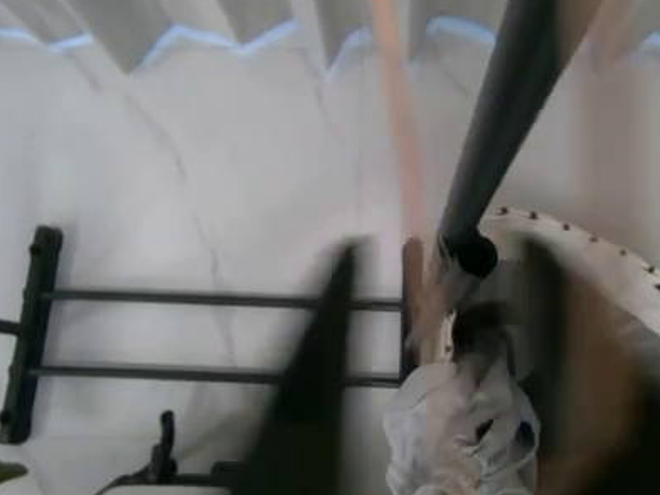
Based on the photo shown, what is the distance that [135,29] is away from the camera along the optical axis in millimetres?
1149

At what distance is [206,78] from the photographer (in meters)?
1.192

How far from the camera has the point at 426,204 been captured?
1086mm

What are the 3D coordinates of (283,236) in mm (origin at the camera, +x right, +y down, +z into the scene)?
(-90, -22, 1100)

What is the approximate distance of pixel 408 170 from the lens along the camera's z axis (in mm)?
1106

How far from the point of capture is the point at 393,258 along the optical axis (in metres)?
1.067

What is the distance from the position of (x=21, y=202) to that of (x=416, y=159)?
0.804 meters

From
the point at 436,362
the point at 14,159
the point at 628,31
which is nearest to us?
the point at 436,362

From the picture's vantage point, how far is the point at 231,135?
1159 mm

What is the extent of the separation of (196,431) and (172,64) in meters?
0.756

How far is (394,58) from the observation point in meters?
1.158

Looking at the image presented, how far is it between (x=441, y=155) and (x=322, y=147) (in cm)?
24.7

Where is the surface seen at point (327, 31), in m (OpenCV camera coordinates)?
(-0.003, -0.420, 1.070)

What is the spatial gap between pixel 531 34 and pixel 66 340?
1.132 m

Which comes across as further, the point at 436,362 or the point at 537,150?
the point at 537,150

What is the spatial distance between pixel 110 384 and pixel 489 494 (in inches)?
31.40

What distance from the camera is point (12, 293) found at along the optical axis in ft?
3.687

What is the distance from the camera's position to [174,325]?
1.077m

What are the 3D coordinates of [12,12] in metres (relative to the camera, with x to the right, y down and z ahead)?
(-0.614, -0.457, 1.139)

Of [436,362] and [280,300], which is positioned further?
[280,300]

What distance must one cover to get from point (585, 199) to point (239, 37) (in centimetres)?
78.7

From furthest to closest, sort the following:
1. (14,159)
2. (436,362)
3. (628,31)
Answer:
(14,159), (628,31), (436,362)

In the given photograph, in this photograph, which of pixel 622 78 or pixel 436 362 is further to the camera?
pixel 622 78
